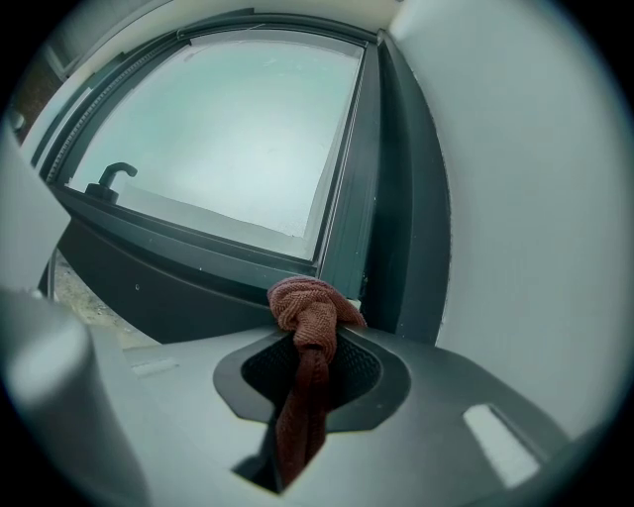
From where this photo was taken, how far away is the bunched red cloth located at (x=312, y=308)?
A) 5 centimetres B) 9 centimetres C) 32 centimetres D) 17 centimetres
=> B
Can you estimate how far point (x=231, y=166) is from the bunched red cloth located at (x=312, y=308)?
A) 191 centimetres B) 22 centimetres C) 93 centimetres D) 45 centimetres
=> B
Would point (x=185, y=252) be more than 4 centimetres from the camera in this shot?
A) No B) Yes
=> B
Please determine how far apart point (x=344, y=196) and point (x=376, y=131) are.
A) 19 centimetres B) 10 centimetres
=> B
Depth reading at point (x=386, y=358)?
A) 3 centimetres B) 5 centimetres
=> B
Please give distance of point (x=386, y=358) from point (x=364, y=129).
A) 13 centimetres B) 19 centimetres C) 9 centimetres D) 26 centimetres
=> B
